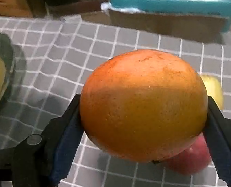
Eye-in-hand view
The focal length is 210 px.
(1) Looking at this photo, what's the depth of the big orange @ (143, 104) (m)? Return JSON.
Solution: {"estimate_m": 0.083}
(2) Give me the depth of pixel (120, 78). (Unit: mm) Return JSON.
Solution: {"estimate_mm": 88}
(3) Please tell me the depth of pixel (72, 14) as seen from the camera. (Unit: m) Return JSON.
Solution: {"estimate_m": 0.784}
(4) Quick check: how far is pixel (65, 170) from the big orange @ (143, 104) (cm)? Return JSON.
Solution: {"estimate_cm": 4.2}
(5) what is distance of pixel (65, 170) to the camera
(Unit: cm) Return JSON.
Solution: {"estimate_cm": 8.1}
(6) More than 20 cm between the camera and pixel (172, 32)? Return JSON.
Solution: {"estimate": true}
